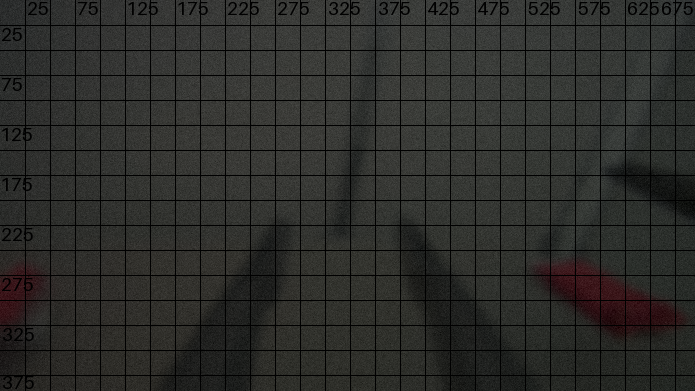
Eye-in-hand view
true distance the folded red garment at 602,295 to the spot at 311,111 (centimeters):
64.7
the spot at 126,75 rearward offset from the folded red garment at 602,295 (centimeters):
11.6
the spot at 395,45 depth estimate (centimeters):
65.6
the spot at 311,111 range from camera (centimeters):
64.6
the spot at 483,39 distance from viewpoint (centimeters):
71.6
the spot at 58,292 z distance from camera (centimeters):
26.3
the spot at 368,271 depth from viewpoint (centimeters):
38.8
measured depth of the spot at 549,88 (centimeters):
84.5
